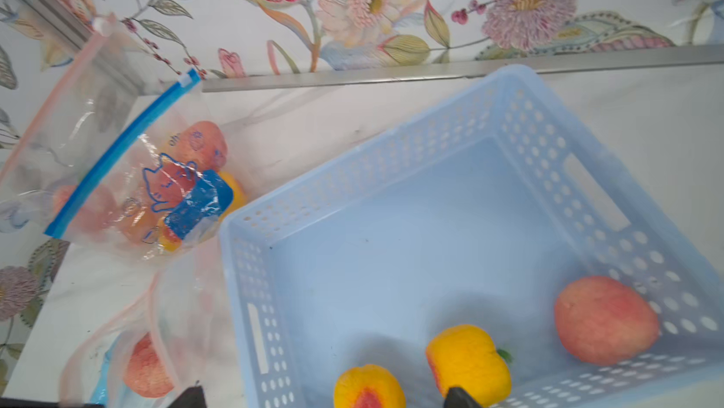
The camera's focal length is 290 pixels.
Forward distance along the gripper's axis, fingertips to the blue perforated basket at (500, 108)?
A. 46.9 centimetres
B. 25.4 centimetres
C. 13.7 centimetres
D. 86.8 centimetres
B
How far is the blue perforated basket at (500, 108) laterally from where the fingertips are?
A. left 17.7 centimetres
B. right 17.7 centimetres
B
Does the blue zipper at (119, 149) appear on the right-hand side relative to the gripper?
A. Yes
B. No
B
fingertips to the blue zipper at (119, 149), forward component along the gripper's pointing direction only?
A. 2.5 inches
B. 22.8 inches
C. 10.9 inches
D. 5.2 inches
C
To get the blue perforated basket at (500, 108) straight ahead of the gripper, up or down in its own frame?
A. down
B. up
B
